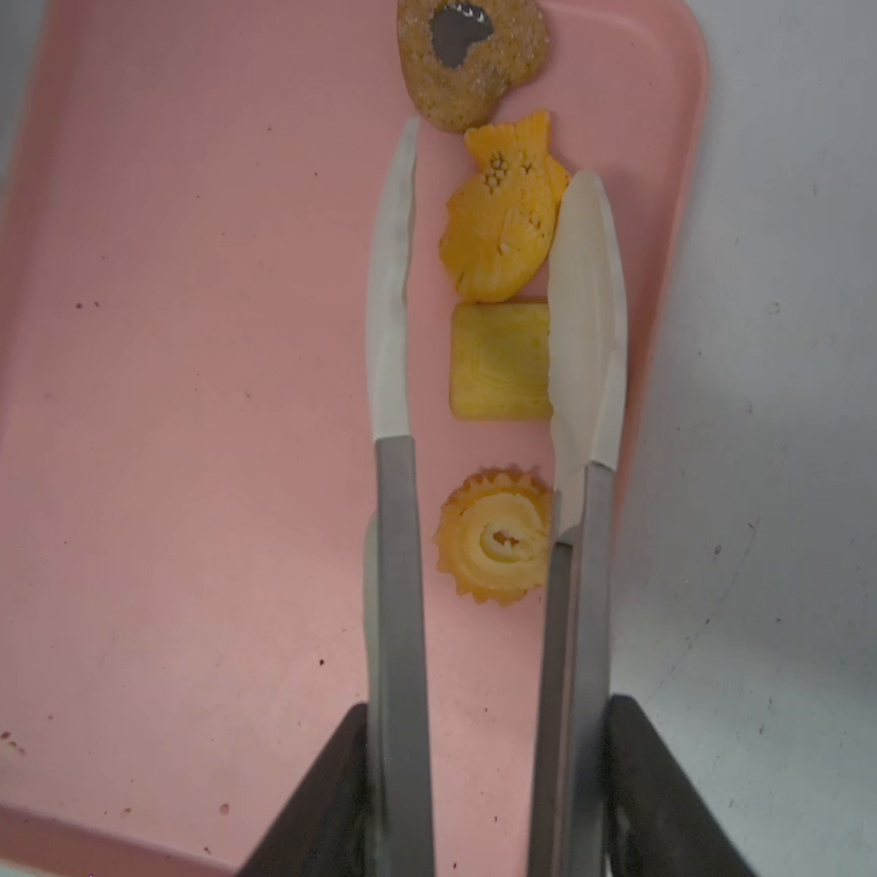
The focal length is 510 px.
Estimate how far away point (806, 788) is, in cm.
16.3
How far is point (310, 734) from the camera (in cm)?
16.7
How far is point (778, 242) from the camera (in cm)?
17.5
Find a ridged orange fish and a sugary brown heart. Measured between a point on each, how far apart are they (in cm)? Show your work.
Ridged orange fish: pixel (500, 221), depth ≈ 16.0 cm
Sugary brown heart: pixel (491, 77), depth ≈ 16.9 cm
Gap in the image plane ≈ 4.9 cm
Depth gap = 16.9 − 16.0 = 0.9 cm
Straight-line distance = √(gap in the image plane² + depth gap²) = √(4.9² + 0.9²) = 5.0 cm
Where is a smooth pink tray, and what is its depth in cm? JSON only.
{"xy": [168, 440], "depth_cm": 17.6}
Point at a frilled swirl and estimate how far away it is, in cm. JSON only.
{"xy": [491, 544], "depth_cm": 16.1}
